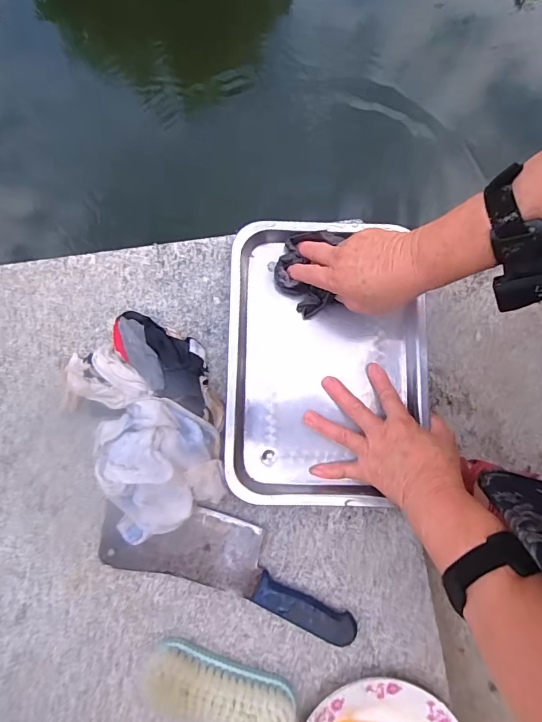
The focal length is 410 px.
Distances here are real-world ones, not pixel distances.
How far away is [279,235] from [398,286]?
0.553 feet

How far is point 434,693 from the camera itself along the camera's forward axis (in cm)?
42.0

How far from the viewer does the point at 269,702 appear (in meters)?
0.396

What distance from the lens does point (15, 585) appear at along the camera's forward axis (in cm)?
45.1

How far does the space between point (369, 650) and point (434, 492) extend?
197mm

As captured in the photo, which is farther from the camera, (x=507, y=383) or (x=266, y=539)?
(x=507, y=383)

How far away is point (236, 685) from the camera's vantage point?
15.87 inches

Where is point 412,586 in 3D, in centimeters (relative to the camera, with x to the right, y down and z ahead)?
(14.9, 23.6, 43.5)

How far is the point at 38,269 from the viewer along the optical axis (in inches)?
19.64

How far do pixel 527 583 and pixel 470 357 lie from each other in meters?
0.328

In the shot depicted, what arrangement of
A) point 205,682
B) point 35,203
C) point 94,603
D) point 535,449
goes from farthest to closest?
1. point 35,203
2. point 535,449
3. point 94,603
4. point 205,682

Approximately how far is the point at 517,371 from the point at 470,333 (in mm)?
77

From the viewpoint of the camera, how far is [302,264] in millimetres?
459

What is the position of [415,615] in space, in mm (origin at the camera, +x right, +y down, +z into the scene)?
(150, 265, 432)

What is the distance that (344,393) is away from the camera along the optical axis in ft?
1.490

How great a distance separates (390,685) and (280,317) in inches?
21.69

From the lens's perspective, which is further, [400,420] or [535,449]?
[535,449]

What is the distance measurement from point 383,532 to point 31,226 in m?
0.651

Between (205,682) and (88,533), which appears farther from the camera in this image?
(88,533)

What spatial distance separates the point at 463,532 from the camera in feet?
1.099

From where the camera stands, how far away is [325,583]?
0.441m

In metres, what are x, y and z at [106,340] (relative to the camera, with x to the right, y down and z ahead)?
(-0.191, -0.024, 0.482)

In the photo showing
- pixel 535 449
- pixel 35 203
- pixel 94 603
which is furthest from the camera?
pixel 35 203
